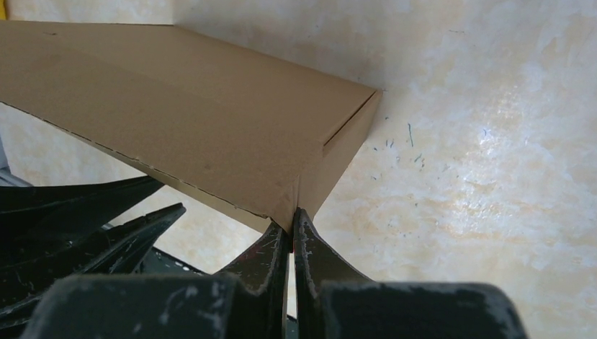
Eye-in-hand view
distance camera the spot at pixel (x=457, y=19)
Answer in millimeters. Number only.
264
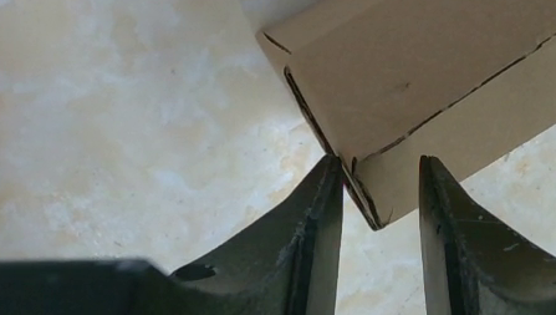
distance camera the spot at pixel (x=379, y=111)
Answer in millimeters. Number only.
155
